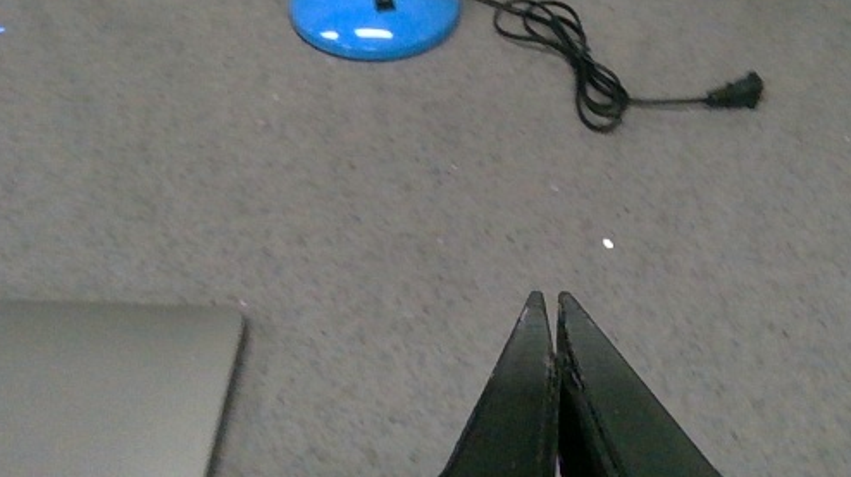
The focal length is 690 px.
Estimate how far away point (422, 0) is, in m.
0.546
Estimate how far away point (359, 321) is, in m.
0.368
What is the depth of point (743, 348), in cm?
36.9
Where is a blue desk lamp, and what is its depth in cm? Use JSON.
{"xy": [374, 4], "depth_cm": 52.9}
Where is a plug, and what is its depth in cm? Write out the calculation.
Position in the image: (741, 93)
Endpoints: (716, 107), (763, 84)
Size in the image = √((763 - 716)² + (107 - 84)²) = 52 px
Actual size ≈ 3.6 cm
Distance = focal length × actual size / size in the image = 690 × 3.6 / 52 = 47.8 cm
